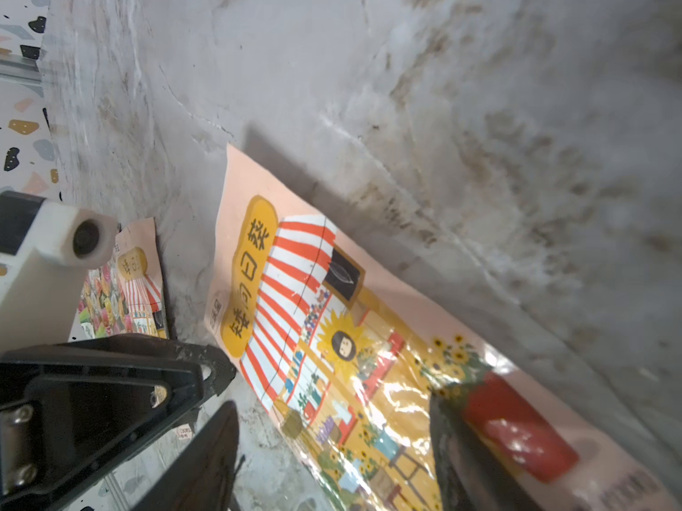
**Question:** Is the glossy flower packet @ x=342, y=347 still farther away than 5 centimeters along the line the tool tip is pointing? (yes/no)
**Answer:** no

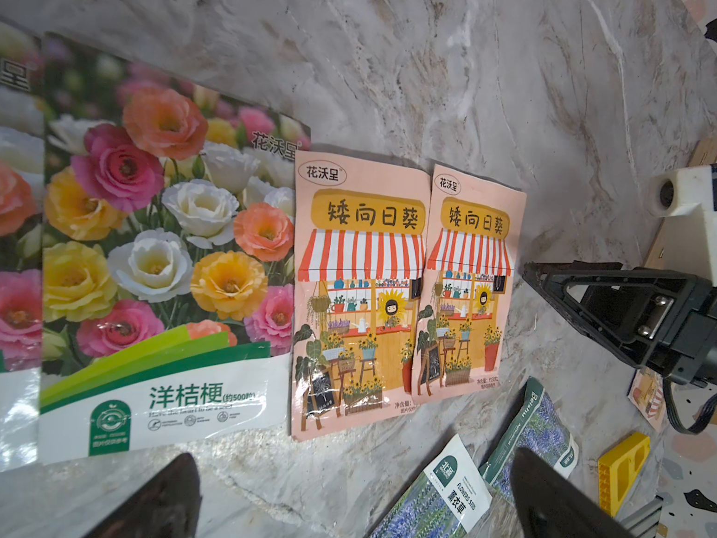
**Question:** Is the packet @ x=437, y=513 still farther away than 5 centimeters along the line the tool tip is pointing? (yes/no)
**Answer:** yes

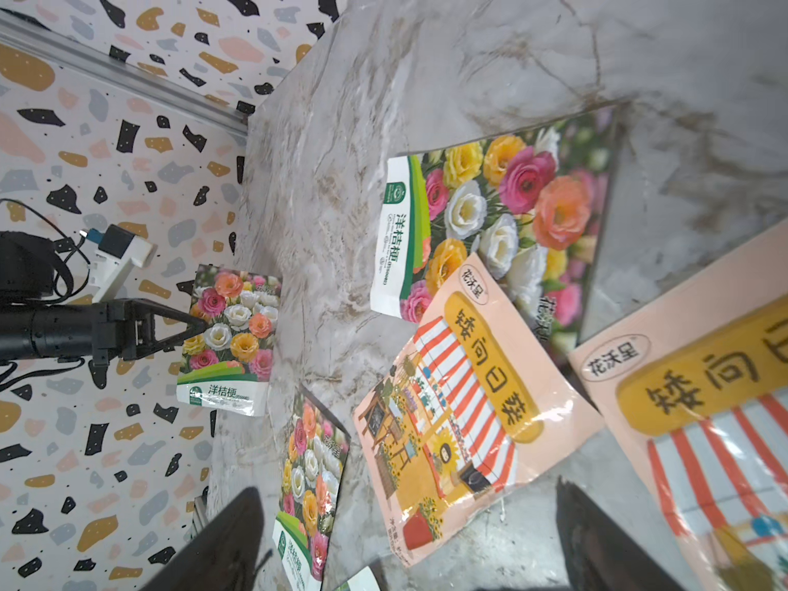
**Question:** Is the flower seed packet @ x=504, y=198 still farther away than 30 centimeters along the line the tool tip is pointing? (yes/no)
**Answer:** no

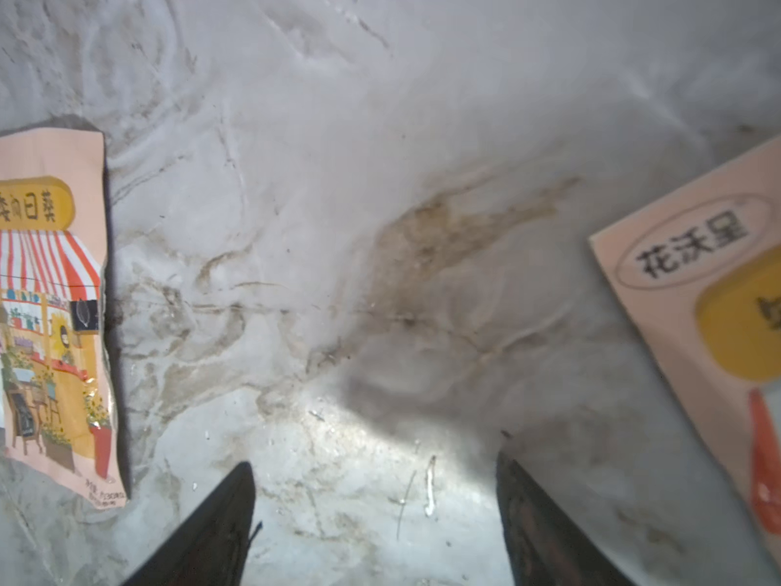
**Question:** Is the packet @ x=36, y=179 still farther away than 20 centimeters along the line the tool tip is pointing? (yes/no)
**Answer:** no

